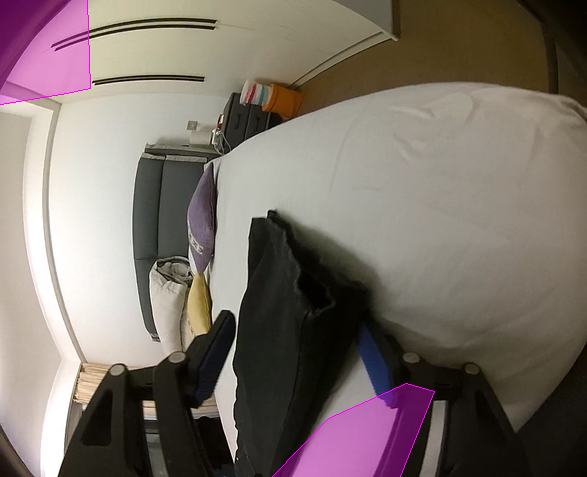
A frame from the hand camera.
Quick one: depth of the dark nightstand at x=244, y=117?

That's 149.7 cm.

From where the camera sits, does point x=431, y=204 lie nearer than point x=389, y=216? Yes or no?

yes

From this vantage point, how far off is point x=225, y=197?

69.1 cm, roughly.

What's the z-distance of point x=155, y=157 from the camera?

It's 153.9 cm away.

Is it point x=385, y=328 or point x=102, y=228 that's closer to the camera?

Point x=385, y=328.

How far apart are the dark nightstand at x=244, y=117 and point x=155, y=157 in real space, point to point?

Approximately 84.4 cm.

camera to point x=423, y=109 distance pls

Depth: 8.8 cm.

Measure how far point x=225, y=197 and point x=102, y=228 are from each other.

The distance is about 192.7 cm.

